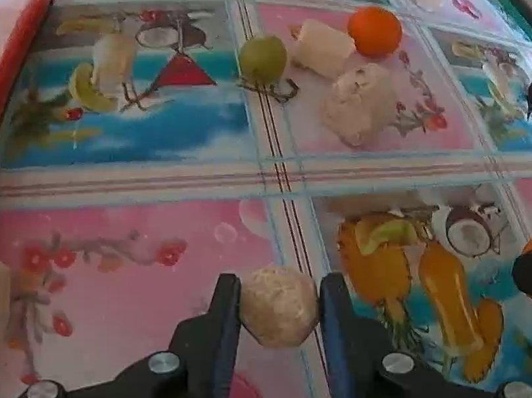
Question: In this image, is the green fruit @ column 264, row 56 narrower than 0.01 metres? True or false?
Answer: False.

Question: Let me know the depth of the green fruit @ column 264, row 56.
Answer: 0.199 metres.

